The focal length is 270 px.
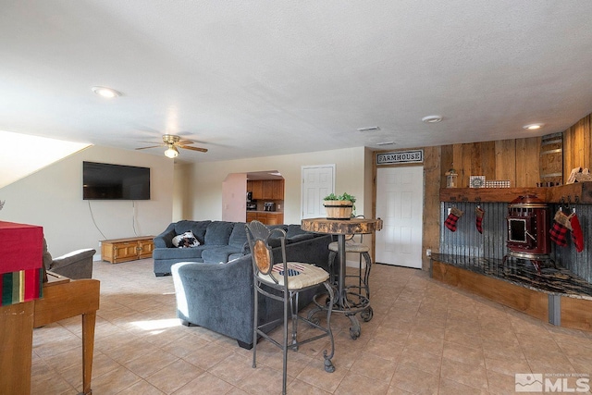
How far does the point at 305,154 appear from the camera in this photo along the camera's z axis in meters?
5.74

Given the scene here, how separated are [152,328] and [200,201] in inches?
207

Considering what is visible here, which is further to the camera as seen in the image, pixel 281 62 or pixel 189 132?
pixel 189 132

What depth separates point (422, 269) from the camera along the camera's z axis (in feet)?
16.4

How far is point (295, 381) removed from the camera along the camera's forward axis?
1.80 m

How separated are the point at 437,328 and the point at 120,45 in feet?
11.5

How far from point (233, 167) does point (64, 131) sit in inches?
132

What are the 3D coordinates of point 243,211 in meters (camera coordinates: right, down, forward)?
(-1.52, 0.40, 7.84)

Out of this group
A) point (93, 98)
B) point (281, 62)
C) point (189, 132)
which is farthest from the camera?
point (189, 132)

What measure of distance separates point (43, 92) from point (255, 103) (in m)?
2.02

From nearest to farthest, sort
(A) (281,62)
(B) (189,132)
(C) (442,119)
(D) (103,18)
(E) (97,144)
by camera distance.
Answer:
(D) (103,18) → (A) (281,62) → (C) (442,119) → (B) (189,132) → (E) (97,144)

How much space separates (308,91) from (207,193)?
550 centimetres

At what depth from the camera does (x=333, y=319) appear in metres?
2.77

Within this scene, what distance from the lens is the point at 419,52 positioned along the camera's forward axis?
184cm

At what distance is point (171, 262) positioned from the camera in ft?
14.0

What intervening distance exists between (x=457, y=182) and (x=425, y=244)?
1233mm

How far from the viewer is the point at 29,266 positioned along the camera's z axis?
1220 mm

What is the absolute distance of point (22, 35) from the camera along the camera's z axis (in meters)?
1.68

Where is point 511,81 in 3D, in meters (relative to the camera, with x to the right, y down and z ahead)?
(1.80, -0.97, 2.26)

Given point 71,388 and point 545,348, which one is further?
point 545,348

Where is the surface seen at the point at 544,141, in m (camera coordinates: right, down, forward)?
(3.75, -0.84, 4.07)

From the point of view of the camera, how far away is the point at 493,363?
2.03 metres

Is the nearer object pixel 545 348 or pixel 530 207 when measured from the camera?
pixel 545 348
